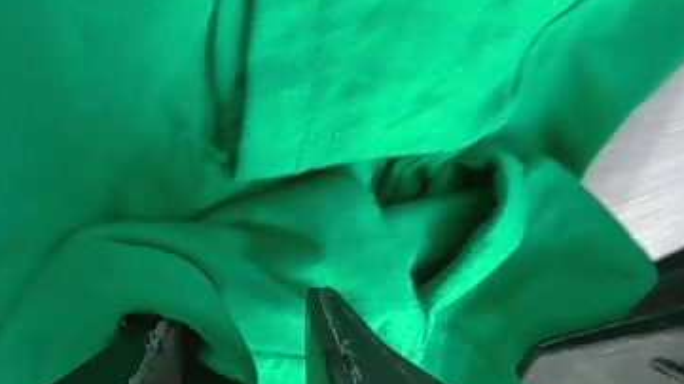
> Sideways move to line up with the green cloth seen at (313, 8), please. Use inches.
0.5 right
> In the approach direction, what's the distance between the fingertips and the green cloth seen at (313, 8)? Use inches. Just the number.
1.5
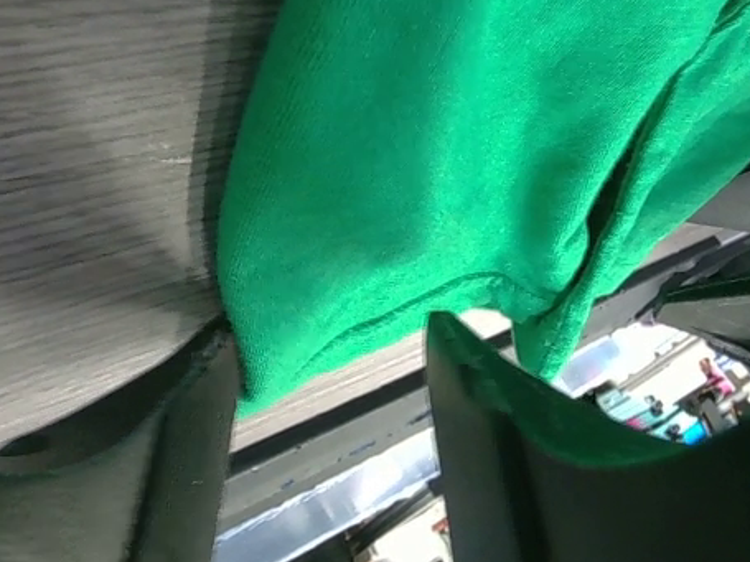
> Sideways move to line up with the green cloth seen at (534, 22), please. Use inches.
1.3 right
> In the approach direction, what's the distance between the fingertips and the green cloth seen at (534, 22)? Use inches. Just the number.
0.3
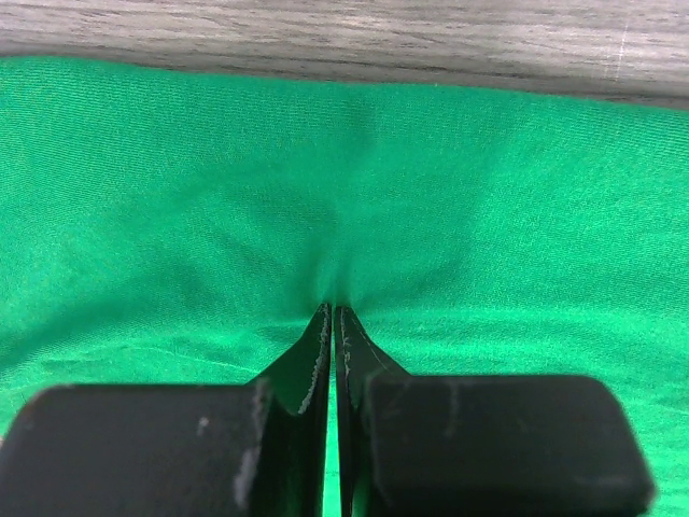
> Sideways move to line up with the fabric seen at (501, 232), please. Use inches.
2.0 right
> In the approach direction, what's the distance between the fingertips and the fabric seen at (501, 232)? Use inches. Just the number.
0.2
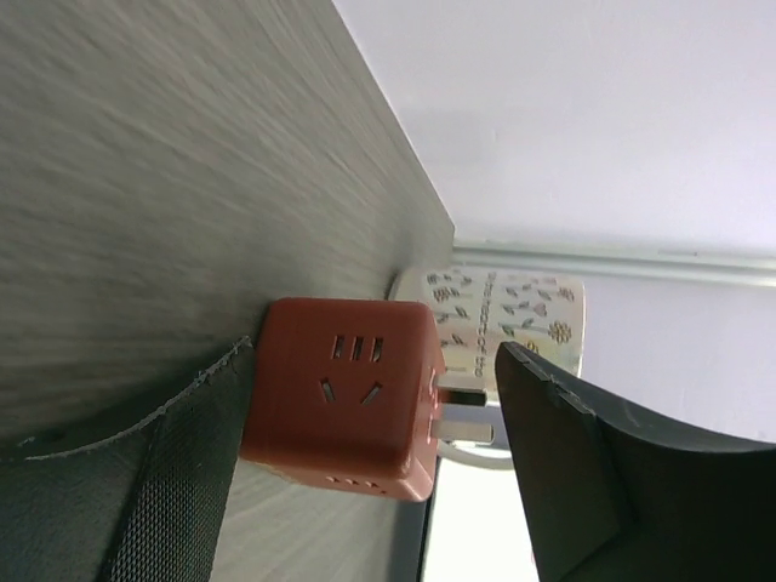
> Sideways move to line up with the red plug adapter seen at (346, 412), please. Use inches.
0.4 left
